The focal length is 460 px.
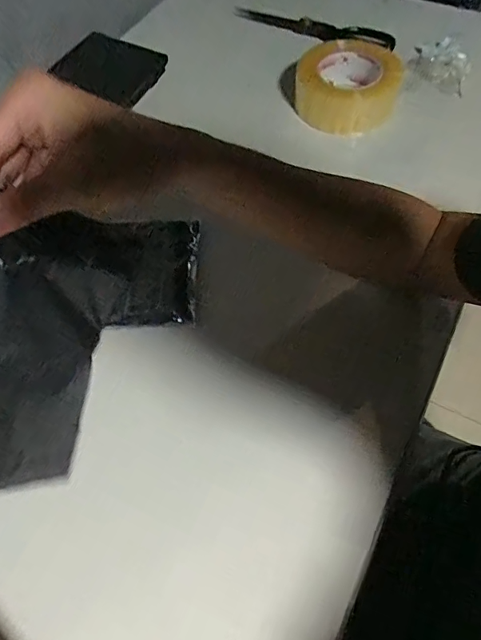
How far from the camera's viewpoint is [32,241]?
0.268 metres

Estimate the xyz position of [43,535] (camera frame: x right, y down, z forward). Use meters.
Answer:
(-0.149, 0.163, 0.351)

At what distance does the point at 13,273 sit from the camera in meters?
0.268

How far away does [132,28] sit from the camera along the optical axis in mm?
790

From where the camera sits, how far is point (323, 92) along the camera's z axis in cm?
58.3

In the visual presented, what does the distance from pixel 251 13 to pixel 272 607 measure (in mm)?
782

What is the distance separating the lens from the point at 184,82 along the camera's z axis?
2.813ft

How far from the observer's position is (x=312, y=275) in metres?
0.412

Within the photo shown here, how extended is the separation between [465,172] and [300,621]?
0.602 m

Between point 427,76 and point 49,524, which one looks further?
point 427,76

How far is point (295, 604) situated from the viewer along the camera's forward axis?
1.076 ft

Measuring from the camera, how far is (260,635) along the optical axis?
1.040 ft

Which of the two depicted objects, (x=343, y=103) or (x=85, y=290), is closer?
(x=85, y=290)

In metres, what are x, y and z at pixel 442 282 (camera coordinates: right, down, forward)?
(0.168, -0.032, 0.387)

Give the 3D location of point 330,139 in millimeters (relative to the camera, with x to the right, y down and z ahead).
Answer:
(119, -239, 612)

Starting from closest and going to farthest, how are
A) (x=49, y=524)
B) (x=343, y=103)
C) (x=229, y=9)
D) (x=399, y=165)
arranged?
1. (x=49, y=524)
2. (x=343, y=103)
3. (x=399, y=165)
4. (x=229, y=9)

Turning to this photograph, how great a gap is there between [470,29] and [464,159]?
19.4 cm

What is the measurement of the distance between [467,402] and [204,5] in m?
1.003

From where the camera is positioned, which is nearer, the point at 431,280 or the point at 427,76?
the point at 431,280

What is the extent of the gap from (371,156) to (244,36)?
313 mm

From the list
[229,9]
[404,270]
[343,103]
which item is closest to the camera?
[404,270]

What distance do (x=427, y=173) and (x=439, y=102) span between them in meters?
0.097

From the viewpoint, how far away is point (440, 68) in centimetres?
62.4
